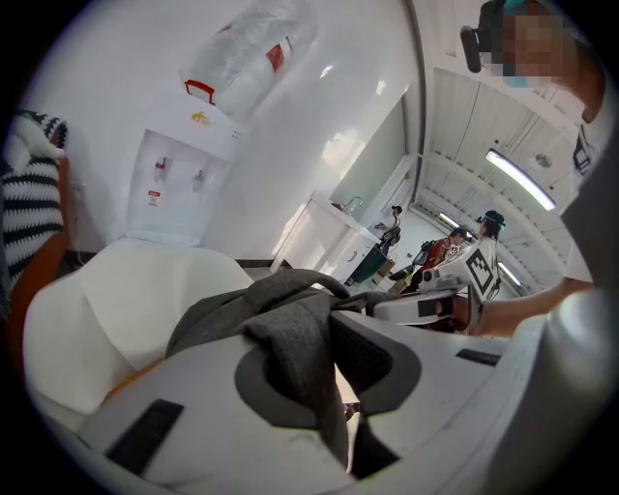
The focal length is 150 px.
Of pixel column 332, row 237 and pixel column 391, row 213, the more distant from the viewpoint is pixel column 391, row 213.
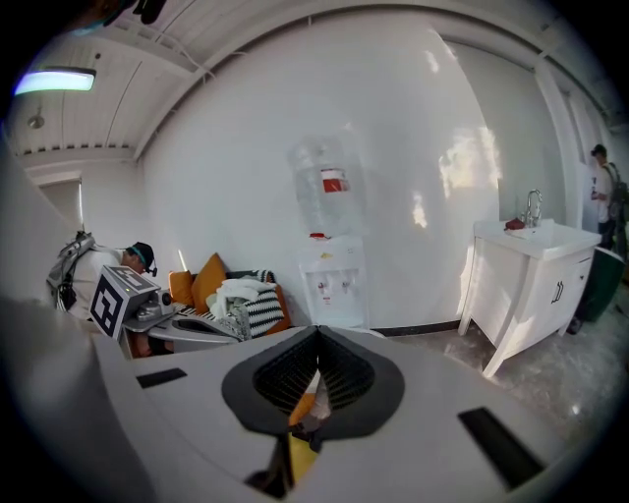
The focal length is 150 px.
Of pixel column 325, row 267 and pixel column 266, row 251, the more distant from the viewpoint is pixel column 266, row 251.
